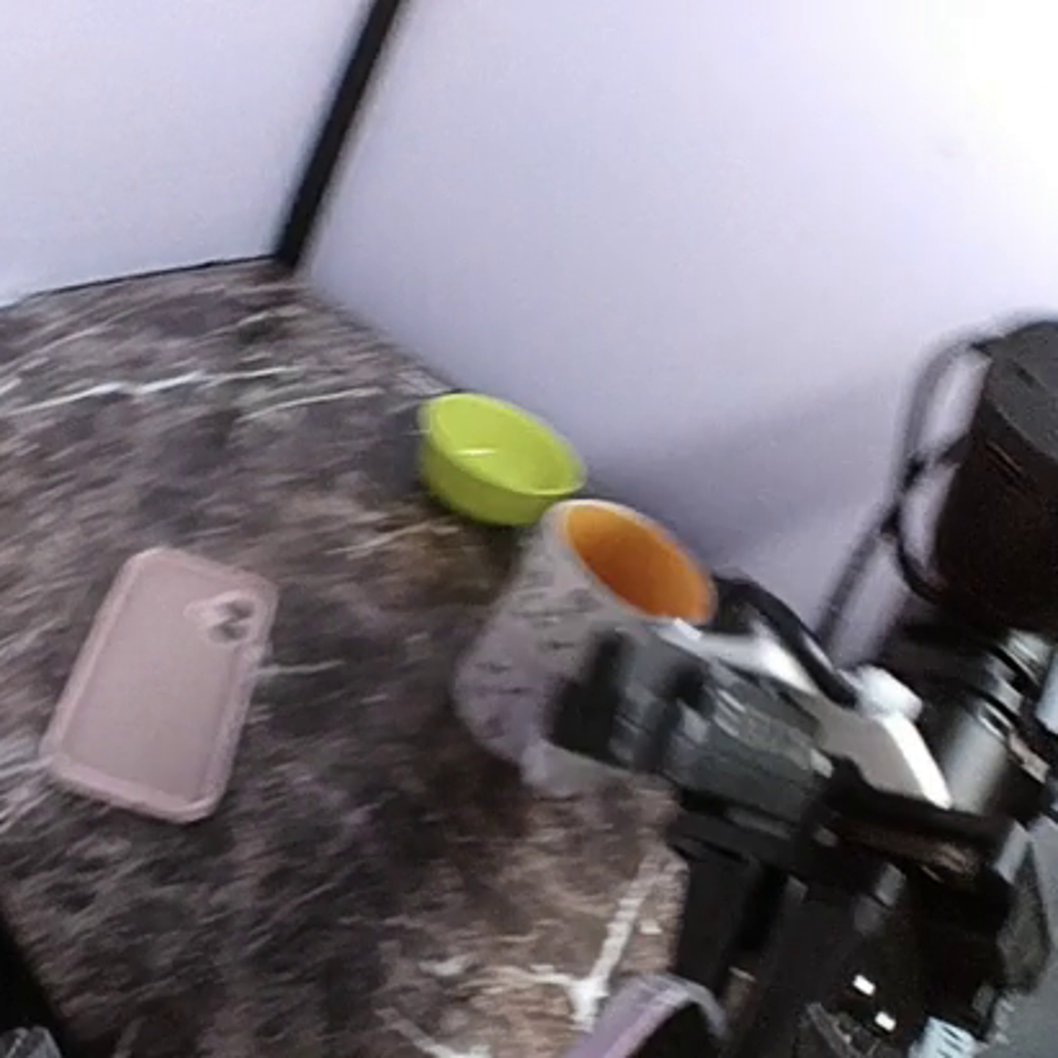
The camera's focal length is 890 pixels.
Would the pink case at (153, 711) turn out narrow enough for fingers spreading to 4 cm?
no
Give the horizontal direction the pink case at (153, 711) has to move in to be centred in the image.
right
